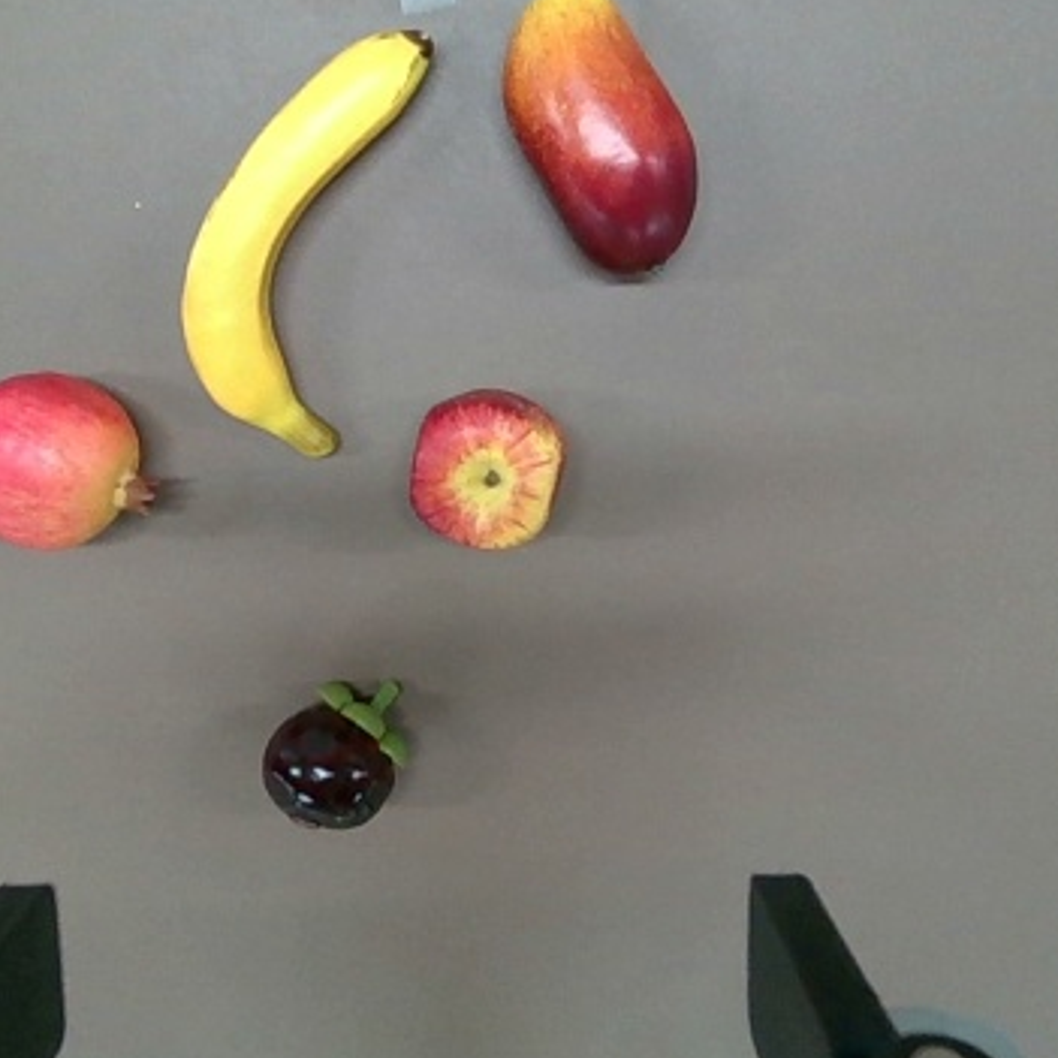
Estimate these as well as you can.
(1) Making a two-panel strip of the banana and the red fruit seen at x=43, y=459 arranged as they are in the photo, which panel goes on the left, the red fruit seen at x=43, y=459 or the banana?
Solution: the red fruit
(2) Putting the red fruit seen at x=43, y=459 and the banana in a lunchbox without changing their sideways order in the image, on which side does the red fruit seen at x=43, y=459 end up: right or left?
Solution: left
